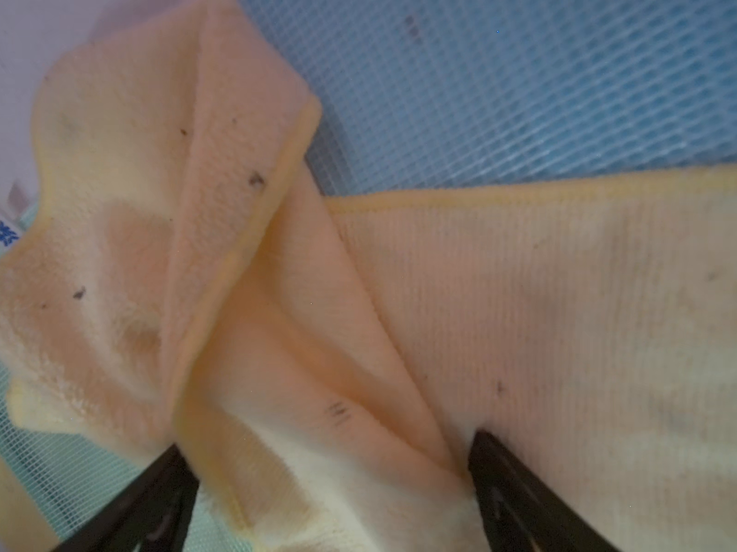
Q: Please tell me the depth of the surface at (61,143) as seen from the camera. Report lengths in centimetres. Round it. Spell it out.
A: eight centimetres
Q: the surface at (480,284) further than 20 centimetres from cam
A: no
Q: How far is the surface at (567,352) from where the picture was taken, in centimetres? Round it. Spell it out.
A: nine centimetres
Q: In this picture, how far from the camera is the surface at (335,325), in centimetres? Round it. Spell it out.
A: nine centimetres
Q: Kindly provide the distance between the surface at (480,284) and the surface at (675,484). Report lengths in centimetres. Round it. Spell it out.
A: seven centimetres
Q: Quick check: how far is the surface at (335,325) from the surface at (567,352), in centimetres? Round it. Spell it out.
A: seven centimetres
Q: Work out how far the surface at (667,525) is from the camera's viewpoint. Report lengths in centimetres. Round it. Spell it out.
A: ten centimetres
